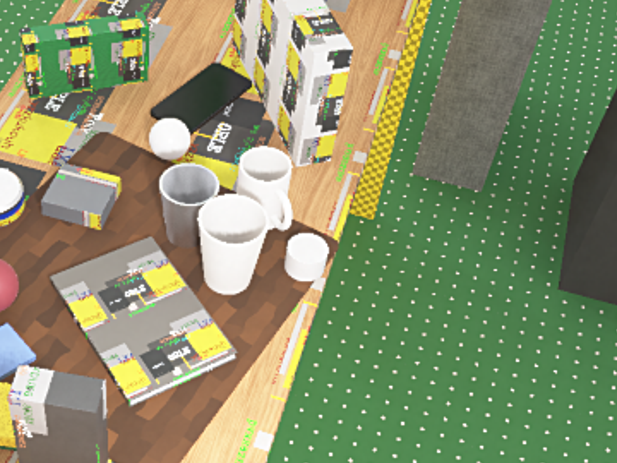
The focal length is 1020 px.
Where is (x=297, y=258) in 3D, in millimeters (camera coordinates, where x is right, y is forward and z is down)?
(-15, 1279, 33)

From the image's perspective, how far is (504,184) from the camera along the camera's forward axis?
2.70 meters

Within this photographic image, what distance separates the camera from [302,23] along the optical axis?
1.34 metres

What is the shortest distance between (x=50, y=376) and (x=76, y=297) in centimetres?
28.9

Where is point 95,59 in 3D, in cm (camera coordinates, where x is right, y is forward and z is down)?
(-30.7, 146.7, -24.8)

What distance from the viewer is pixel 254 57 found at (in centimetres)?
152.7

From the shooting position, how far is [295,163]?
4.731 ft

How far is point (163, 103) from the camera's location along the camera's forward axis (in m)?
1.49

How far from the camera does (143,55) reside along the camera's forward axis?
4.904 feet

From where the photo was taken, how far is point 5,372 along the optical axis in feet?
3.73

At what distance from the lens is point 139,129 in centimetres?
145.9

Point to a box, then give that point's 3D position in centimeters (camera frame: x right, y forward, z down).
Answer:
(60,432), at (-23.7, 95.2, 19.3)

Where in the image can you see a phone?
(203,96)

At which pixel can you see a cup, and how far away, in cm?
(230, 227), 127.1 cm
